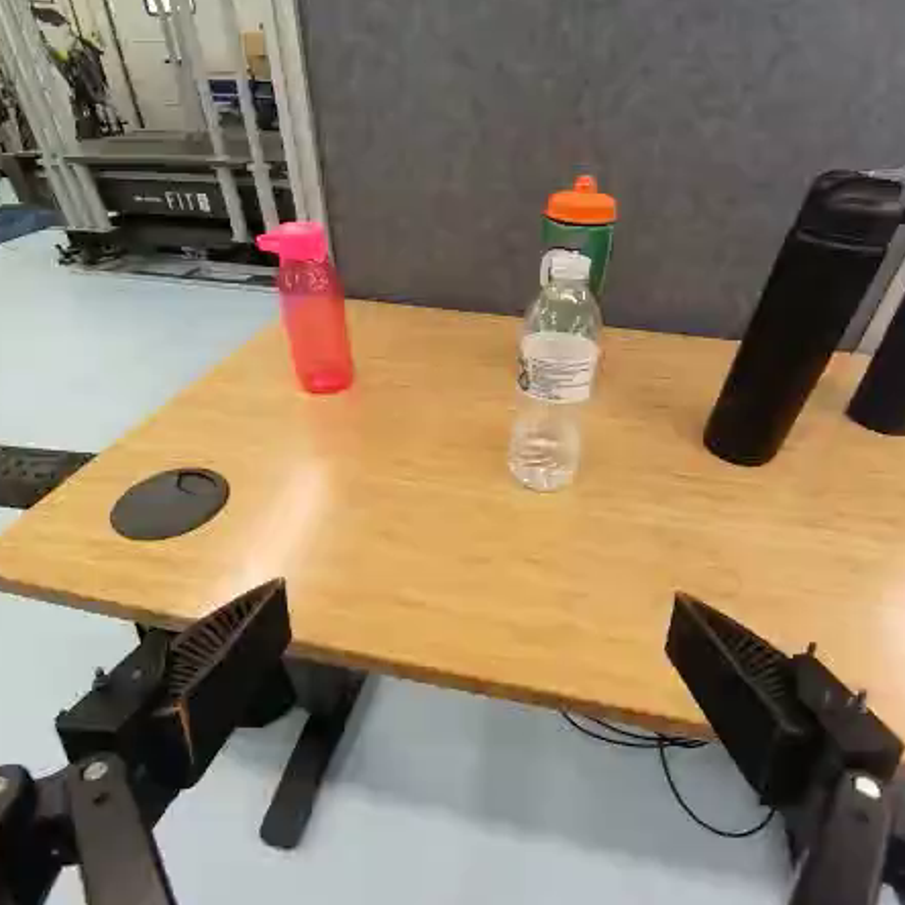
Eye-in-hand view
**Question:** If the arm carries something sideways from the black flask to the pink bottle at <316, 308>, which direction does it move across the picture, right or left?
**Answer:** left

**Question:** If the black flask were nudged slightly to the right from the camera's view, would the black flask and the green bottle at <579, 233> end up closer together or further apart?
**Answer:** further apart

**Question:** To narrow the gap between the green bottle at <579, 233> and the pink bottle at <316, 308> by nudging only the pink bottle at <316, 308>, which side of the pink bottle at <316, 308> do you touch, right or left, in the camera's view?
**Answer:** left

